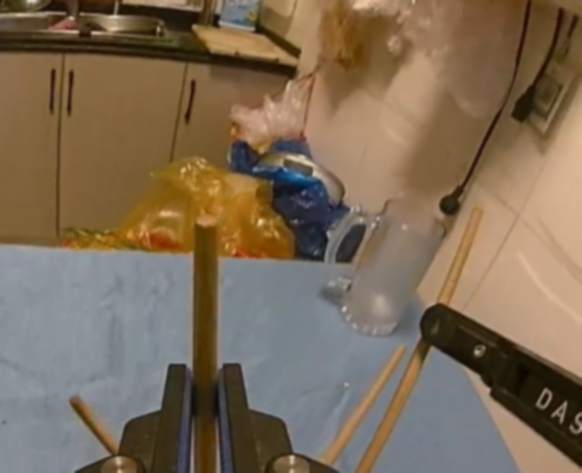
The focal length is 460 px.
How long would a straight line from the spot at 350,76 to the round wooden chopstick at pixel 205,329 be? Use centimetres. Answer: 109.0 cm
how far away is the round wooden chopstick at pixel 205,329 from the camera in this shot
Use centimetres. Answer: 10.9 cm
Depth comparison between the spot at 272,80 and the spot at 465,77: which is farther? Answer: The spot at 272,80
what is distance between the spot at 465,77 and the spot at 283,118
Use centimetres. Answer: 64.5 cm
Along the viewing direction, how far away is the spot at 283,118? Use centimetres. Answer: 120.3 cm
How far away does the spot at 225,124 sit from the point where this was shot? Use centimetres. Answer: 142.3 cm
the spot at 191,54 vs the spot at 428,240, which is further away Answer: The spot at 191,54
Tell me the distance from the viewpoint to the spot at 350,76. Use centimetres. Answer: 109.7 cm
